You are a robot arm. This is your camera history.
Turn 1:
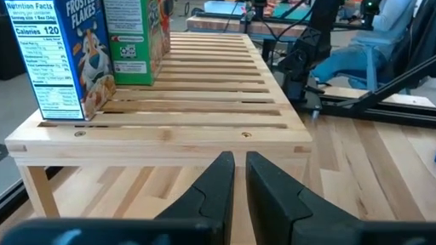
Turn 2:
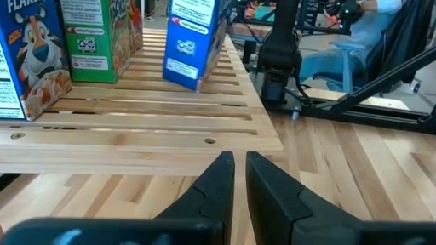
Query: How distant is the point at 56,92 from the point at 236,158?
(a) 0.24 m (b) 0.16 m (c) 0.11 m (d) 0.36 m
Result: b
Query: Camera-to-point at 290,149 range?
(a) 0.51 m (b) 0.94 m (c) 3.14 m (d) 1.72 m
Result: a
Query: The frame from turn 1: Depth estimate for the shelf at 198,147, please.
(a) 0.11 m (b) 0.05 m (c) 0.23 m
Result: c
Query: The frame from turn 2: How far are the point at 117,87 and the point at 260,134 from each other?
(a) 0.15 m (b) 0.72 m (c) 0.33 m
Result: a
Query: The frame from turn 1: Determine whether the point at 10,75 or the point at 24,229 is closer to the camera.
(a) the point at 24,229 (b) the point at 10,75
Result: a
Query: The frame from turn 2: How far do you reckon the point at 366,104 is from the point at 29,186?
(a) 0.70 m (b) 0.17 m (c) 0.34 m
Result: a
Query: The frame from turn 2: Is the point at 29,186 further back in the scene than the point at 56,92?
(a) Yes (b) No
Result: a
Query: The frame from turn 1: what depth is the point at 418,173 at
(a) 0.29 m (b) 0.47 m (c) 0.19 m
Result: b
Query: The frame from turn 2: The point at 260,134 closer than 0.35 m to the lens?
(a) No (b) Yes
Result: b
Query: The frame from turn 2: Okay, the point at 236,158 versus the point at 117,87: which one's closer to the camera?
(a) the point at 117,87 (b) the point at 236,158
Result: b
